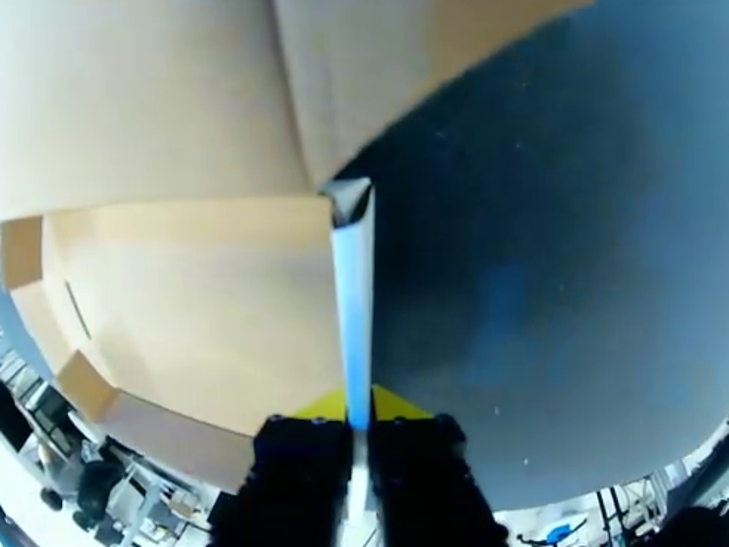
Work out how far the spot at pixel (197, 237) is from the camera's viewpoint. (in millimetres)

97 millimetres

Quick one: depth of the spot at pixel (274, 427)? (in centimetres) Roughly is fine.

7 centimetres

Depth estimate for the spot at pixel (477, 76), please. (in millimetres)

82 millimetres

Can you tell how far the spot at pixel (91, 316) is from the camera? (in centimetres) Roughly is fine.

13 centimetres

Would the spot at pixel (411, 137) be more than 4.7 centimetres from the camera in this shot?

yes

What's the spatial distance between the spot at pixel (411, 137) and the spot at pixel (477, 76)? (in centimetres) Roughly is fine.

3 centimetres

